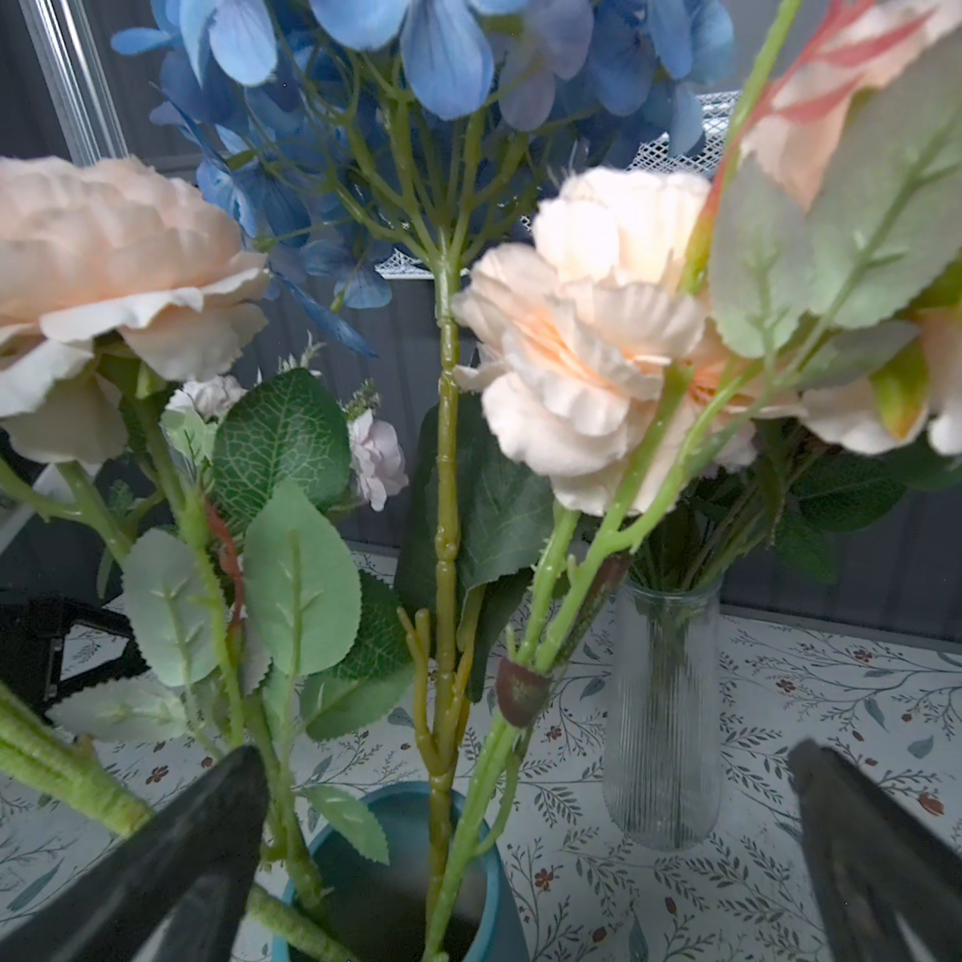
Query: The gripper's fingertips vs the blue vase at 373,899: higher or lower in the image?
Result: higher
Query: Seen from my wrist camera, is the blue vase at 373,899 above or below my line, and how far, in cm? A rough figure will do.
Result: down: 13
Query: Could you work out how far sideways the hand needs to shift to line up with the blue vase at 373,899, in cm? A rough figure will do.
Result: left: 6
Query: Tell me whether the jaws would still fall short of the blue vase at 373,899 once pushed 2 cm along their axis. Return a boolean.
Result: true
